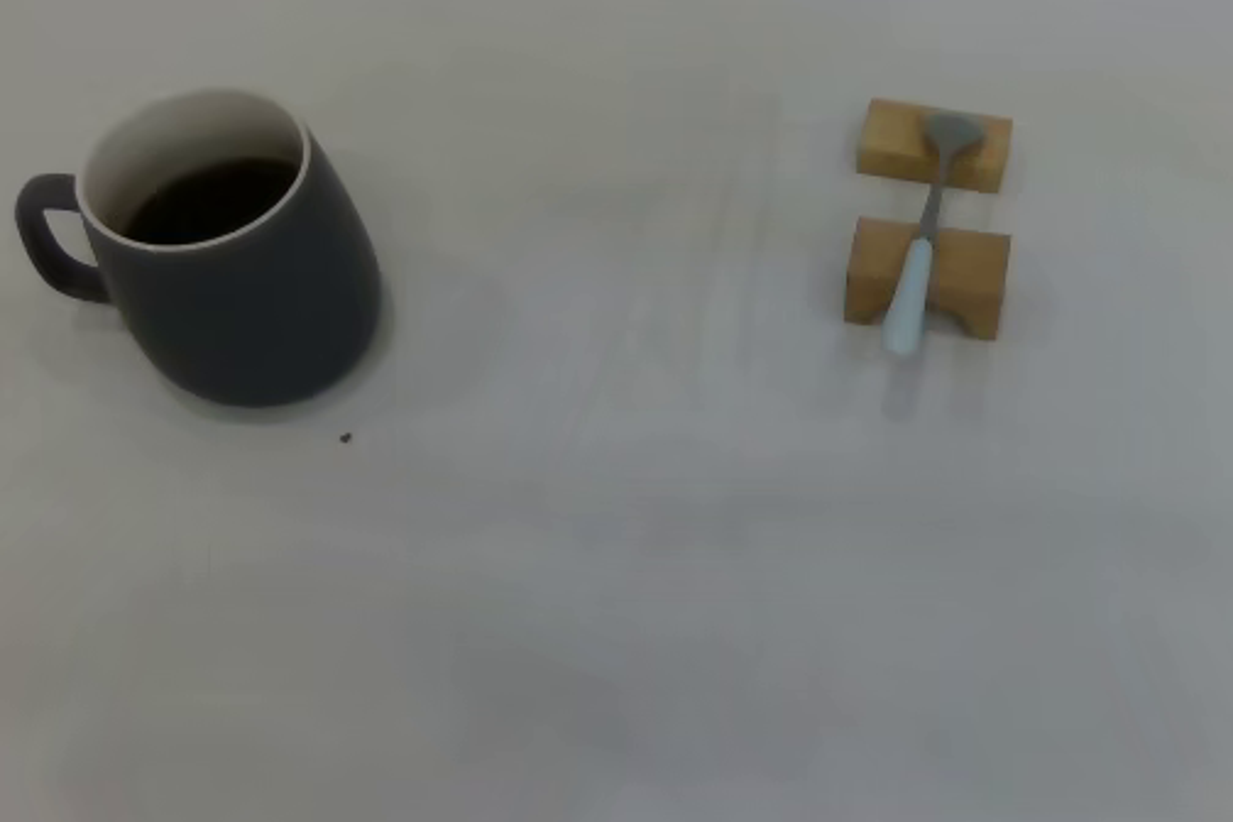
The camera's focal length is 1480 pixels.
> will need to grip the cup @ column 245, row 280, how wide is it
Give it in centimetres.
9.0
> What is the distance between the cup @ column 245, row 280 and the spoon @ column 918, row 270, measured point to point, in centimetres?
24.1
